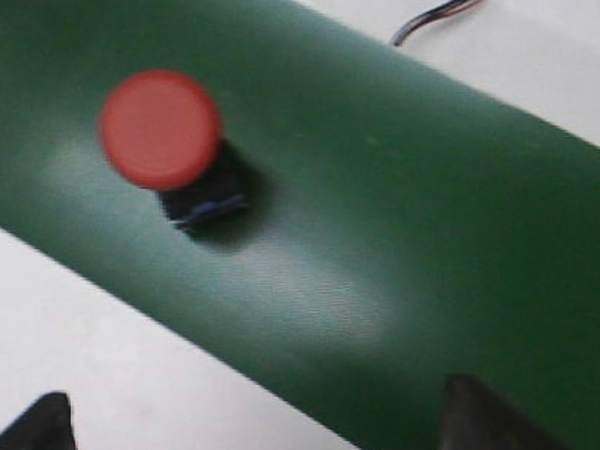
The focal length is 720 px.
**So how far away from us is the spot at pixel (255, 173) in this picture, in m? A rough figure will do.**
0.29 metres

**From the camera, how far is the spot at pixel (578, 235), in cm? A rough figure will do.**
28 centimetres

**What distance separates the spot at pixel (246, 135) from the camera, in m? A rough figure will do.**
0.29 metres

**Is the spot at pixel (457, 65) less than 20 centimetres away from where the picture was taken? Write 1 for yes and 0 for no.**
0

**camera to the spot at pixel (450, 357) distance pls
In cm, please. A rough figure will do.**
28 centimetres

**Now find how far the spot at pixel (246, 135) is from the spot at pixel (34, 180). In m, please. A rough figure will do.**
0.09 metres

